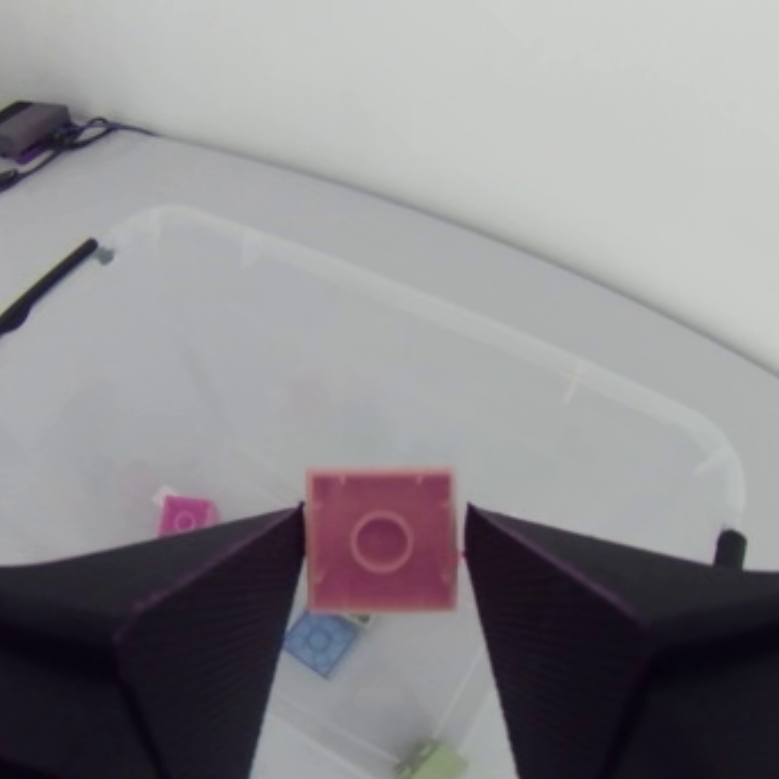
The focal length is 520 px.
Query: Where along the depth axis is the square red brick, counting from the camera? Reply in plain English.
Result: The distance from the camera to the square red brick is 12.2 cm.
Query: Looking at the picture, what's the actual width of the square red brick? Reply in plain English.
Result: The estimated width of the square red brick is 3.6 cm.
